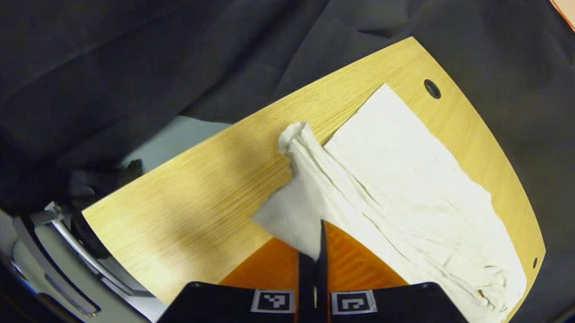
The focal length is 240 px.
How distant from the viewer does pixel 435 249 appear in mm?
279

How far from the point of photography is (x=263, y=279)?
9.1 cm

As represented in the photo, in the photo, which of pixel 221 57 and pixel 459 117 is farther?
pixel 221 57

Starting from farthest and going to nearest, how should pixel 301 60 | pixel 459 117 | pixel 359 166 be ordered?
1. pixel 301 60
2. pixel 459 117
3. pixel 359 166

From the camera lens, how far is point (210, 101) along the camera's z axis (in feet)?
2.550

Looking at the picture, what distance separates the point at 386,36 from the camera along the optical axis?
465 mm

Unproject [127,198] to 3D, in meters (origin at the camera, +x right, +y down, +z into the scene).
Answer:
(-0.164, 0.050, 0.205)

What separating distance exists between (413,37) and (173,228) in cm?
66.5

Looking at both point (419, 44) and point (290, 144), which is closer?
point (290, 144)

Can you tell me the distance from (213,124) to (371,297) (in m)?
0.974

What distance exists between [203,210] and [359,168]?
0.192 metres

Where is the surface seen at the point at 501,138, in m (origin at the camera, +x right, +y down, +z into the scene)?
(0.556, -0.040, 0.445)

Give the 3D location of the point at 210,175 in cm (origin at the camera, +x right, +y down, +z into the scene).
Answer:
(-8.0, 1.9, 24.1)

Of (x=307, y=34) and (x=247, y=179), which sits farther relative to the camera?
(x=307, y=34)

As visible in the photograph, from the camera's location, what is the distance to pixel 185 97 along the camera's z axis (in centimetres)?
64.0

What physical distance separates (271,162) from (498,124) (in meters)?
0.580

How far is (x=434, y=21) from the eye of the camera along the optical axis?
1.294ft

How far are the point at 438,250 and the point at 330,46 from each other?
514mm

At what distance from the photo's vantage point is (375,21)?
409mm

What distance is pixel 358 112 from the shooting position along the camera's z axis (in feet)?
1.068

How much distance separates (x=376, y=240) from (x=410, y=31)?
1.802 ft

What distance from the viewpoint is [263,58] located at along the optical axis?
0.570 m

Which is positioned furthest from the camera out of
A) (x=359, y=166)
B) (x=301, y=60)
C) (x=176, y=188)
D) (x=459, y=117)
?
(x=301, y=60)
